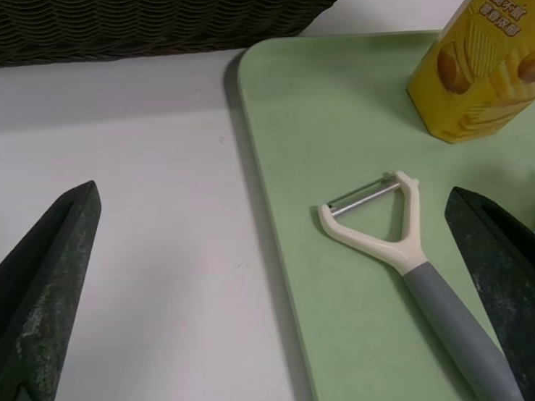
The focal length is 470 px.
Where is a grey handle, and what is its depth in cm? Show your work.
Position in the image: (482, 363)
Opposite edges: (448, 352), (483, 329)
Size in the image = sqrt((483 - 448)^2 + (352 - 329)^2) = 42 px
True size: about 2.2 cm
Distance from the camera = focal length * true size / size in the image = 470 * 2.2 / 42 = 24.6 cm
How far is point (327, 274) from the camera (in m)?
0.265
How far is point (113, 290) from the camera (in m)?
0.248
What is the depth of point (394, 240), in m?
0.279
